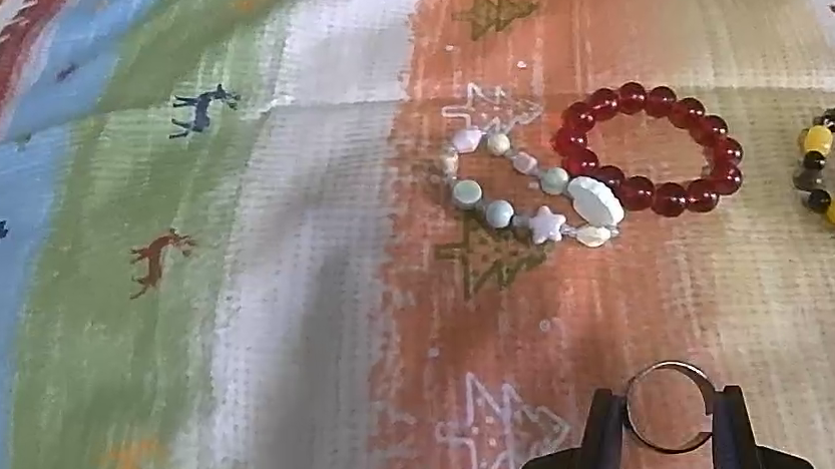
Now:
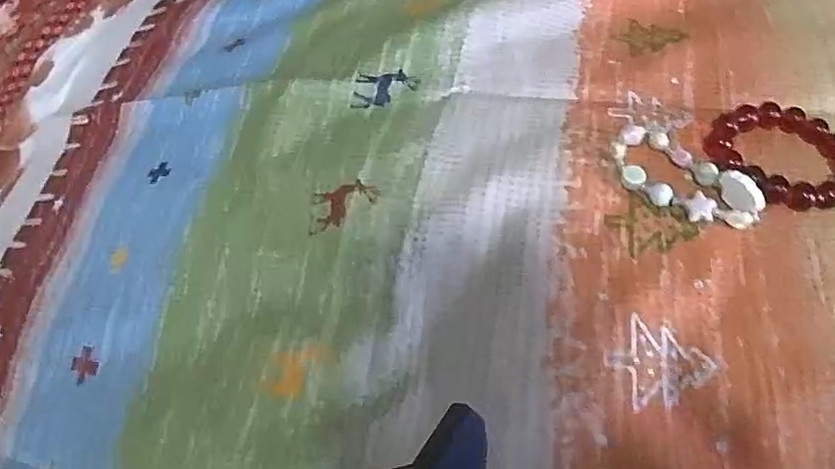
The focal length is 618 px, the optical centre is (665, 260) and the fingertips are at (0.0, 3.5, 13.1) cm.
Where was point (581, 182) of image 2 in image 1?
[407, 207]
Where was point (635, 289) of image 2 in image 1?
[470, 340]
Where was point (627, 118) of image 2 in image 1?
[463, 118]
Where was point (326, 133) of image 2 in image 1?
[145, 173]
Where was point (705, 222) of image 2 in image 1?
[553, 244]
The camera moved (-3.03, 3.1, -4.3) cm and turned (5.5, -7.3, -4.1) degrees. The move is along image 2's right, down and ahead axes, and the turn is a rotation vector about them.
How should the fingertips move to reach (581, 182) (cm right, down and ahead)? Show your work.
Match in image 1: (407, 207)
Lens distortion: too large to triangulate
Depth ≈ 27.4 cm
Right of the camera = (x - centre x) · depth / focal length = (581 - 665) · 27.4 / 618 = -3.7 cm
Down from the camera = (y - centre y) · depth / focal length = (182 - 260) · 27.4 / 618 = -3.5 cm
Offset = (right, down, depth) - fingertips = (-3.7, -3.5, 27.4) - (0.0, 3.5, 13.1) = (-3.7, -7.0, 14.3) cm
Would closing now pinch that exact spot? no
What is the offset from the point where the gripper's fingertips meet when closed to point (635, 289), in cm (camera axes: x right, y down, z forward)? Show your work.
Match in image 1: (470, 340)
Lens distortion: small
Without the rotation = (470, 340) rotated by (-5.5, 7.3, 4.1) degrees = (544, 386)
Parallax in y = 386 - 289 = 97 px
Pixels from centre = 386 - 260 = 126 px
Depth = (focal length · move down - pixels from centre · move ahead) / parallax = (618 · 3.1 - 126 · (-4.3)) / 97 = (1915.8 - (-541.8)) / 97 = 2457.6 / 97 = 25.3 cm
Right of the camera = (x - centre x) · depth / focal length = (635 - 665) · 25.3 / 618 = -1.2 cm
Down from the camera = (y - centre y) · depth / focal length = (289 - 260) · 25.3 / 618 = 1.2 cm
Offset = (right, down, depth) - fingertips = (-1.2, 1.2, 25.3) - (0.0, 3.5, 13.1) = (-1.2, -2.3, 12.2) cm
Would closing now pinch that exact spot? no
